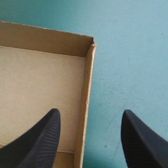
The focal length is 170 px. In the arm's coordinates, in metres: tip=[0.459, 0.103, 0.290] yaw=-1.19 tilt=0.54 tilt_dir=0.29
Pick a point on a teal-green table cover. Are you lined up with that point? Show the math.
Teal-green table cover: at (152, 52)
Going straight down, the gripper lands at: (83, 112)
Gap right in the picture ~ 0.133 m
Gap up in the picture ~ 0.118 m
Picture right, in the arm's axes = (cos(yaw), sin(yaw)) = (cos(-1.19), sin(-1.19)) = (0.372, -0.928)
Picture up, in the arm's axes = (-sin(yaw), cos(yaw)) = (0.928, 0.372)
Move = gap right * picture right + gap up * picture up = 0.133 * (0.372, -0.928) + 0.118 * (0.928, 0.372) = (0.159, -0.080) m
New position = tip + move = (0.459, 0.103) + (0.159, -0.080) = (0.618, 0.023) m
Length of the move = sqrt(0.159**2 + (-0.080)**2) = 0.178 m
Lined up (within 0.02 m)? 0.178 >= 0.02, so no
